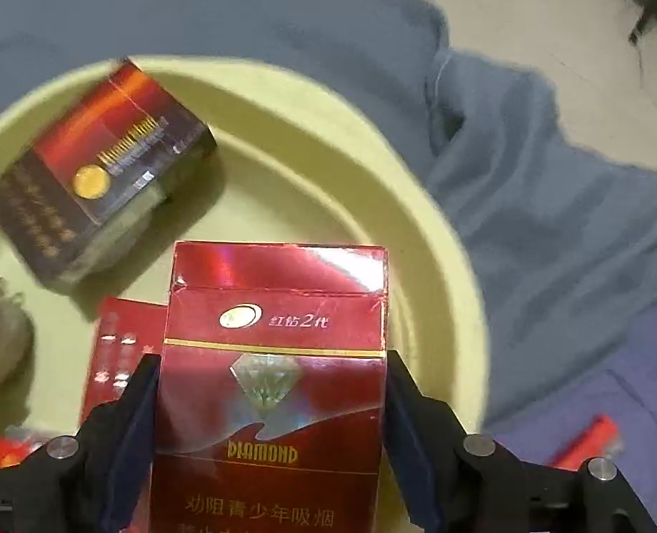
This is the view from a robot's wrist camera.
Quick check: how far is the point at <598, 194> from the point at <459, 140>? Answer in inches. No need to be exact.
around 4 inches
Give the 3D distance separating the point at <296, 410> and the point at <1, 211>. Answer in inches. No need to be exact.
around 7 inches
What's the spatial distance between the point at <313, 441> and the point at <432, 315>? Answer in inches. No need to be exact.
around 4 inches
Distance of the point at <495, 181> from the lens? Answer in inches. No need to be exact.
around 9 inches
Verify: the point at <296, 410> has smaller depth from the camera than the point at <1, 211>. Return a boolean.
true
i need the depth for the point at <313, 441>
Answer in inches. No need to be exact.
around 4 inches
